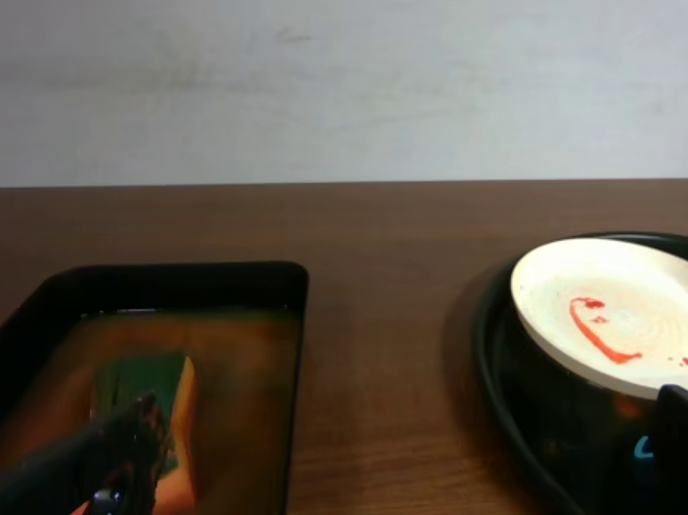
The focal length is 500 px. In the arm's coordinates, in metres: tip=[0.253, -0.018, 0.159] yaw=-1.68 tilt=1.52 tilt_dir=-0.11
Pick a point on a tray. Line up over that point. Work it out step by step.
Tray: at (571, 424)
Spot straight below the gripper: below the image
Gap right in the image ≈ 0.106 m
Gap up in the image ≈ 0.144 m
Image right, in the arm's axes = (cos(yaw), sin(yaw)) = (cos(-1.68), sin(-1.68)) = (-0.109, -0.994)
Image up, in the arm's axes = (-sin(yaw), cos(yaw)) = (0.994, -0.109)
Move = gap right × image right + gap up × image up = 0.106 × (-0.109, -0.994) + 0.144 × (0.994, -0.109) = (0.132, -0.121) m
New position = tip + move = (0.253, -0.018) + (0.132, -0.121) = (0.385, -0.139) m
Distance to move = √(0.132² + (-0.121)²) = 0.179 m
Lined up before moving (within 0.02 m)? 0.179 ≥ 0.02, so no
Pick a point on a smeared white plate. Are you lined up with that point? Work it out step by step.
Smeared white plate: at (629, 314)
Spot straight below the gripper: below the image
Gap right in the image ≈ 0.181 m
Gap up in the image ≈ 0.252 m
Image right, in the arm's axes = (cos(yaw), sin(yaw)) = (cos(-1.68), sin(-1.68)) = (-0.109, -0.994)
Image up, in the arm's axes = (-sin(yaw), cos(yaw)) = (0.994, -0.109)
Move = gap right × image right + gap up × image up = 0.181 × (-0.109, -0.994) + 0.252 × (0.994, -0.109) = (0.231, -0.207) m
New position = tip + move = (0.253, -0.018) + (0.231, -0.207) = (0.484, -0.225) m
Distance to move = √(0.231² + (-0.207)²) = 0.310 m
Lined up (within 0.02 m)? 0.310 ≥ 0.02, so no
